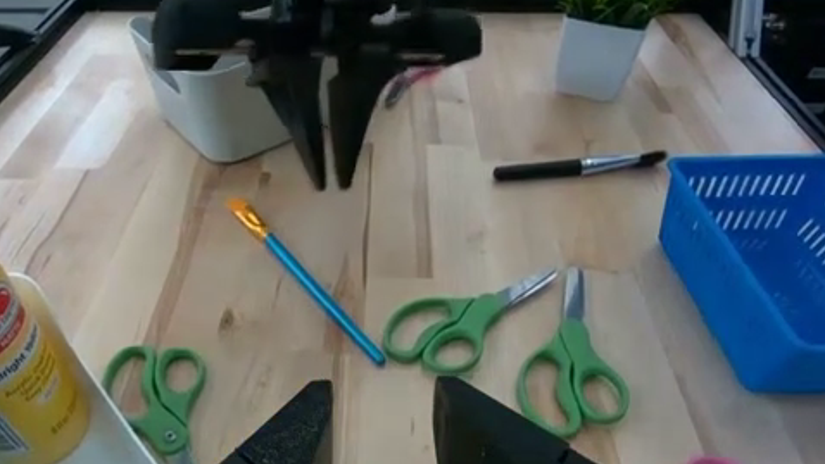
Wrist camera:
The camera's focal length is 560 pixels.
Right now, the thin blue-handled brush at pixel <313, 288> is 0.246 m from the gripper tips.
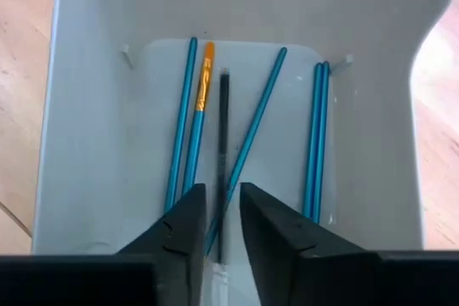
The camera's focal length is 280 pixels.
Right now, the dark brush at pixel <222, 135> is 0.064 m from the gripper tips.
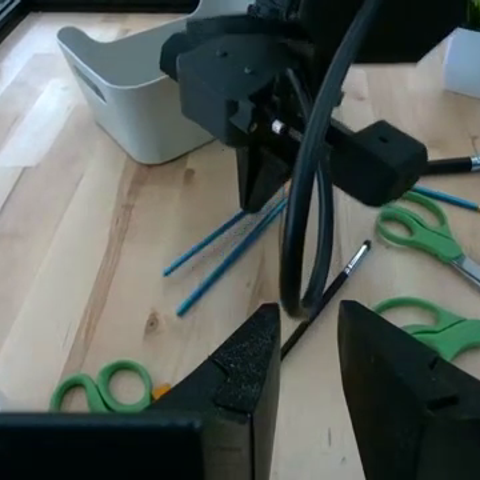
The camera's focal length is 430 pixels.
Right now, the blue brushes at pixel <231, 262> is 0.207 m from the gripper tips.
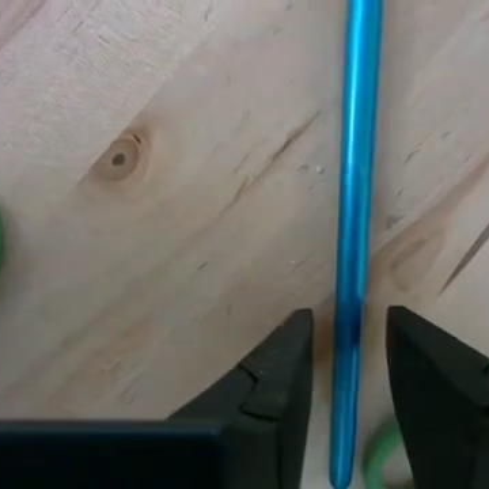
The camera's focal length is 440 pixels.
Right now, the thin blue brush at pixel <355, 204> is 0.030 m from the gripper tips.
